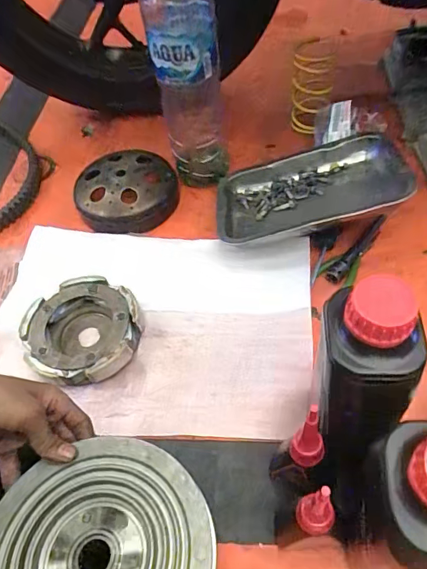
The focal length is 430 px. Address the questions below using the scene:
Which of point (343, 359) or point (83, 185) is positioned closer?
point (343, 359)

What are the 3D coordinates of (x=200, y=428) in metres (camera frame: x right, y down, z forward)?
(-0.015, 0.160, 0.472)

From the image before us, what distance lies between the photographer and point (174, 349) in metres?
0.54

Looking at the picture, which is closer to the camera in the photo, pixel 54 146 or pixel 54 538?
pixel 54 538

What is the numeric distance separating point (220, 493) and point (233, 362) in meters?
0.15

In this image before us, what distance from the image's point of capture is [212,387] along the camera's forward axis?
49.8cm

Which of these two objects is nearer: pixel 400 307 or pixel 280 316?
pixel 400 307

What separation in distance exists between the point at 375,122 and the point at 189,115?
0.29 metres

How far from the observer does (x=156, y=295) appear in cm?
58.2

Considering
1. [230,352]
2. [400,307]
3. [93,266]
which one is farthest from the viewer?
[93,266]

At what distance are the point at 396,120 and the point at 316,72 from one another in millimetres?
156

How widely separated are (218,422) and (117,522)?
15.9 cm

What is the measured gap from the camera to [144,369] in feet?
1.72

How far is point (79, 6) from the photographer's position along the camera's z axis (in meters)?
0.81

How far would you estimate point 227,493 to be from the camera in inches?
16.73

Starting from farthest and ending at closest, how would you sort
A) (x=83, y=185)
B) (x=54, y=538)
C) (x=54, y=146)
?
(x=54, y=146)
(x=83, y=185)
(x=54, y=538)

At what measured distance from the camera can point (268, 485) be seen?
0.42 m

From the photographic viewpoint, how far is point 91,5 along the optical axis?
78.5 cm

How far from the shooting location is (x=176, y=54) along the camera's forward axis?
0.55 m

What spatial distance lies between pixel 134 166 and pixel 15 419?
1.532 ft

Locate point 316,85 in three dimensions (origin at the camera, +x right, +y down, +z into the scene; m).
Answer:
(0.175, -0.335, 0.749)

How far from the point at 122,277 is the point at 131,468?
0.986ft

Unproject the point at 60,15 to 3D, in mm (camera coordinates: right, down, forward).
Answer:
(-283, -498, 866)
